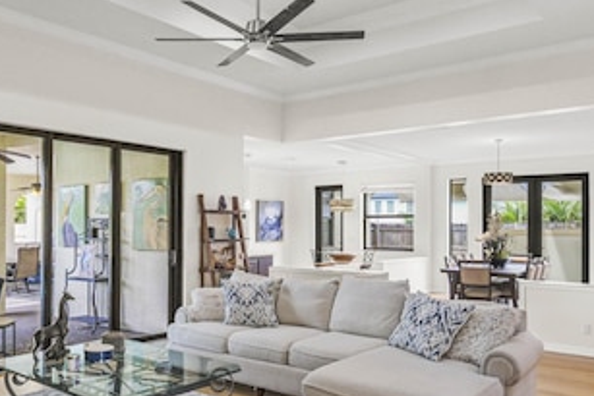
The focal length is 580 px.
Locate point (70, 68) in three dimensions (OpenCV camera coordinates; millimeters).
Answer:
(-2229, -1265, 5498)

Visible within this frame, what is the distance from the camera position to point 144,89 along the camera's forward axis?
624cm

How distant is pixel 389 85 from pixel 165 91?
2660mm

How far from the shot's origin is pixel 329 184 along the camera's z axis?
1294 centimetres

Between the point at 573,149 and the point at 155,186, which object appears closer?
the point at 155,186

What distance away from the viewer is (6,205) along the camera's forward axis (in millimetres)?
5179

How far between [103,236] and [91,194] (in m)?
0.48

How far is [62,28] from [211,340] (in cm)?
323

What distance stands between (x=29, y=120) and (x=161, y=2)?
1.63 meters

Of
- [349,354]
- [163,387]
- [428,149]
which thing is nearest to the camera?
[163,387]

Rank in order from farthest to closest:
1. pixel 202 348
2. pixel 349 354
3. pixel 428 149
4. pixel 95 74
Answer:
pixel 428 149
pixel 95 74
pixel 202 348
pixel 349 354

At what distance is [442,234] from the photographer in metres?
11.6

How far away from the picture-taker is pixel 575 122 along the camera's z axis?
7375mm

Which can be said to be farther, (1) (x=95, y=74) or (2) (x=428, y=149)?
(2) (x=428, y=149)

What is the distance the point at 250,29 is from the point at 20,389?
332cm

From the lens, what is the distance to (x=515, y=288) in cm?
719

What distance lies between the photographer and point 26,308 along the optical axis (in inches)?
210

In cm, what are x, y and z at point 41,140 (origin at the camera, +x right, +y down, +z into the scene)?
(-245, -55, 534)

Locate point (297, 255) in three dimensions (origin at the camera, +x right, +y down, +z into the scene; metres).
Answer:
(-0.05, 1.35, 13.28)

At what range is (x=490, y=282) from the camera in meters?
7.12

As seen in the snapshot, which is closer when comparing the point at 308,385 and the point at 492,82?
the point at 308,385

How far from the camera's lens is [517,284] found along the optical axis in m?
6.87

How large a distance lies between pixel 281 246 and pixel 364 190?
2324 millimetres
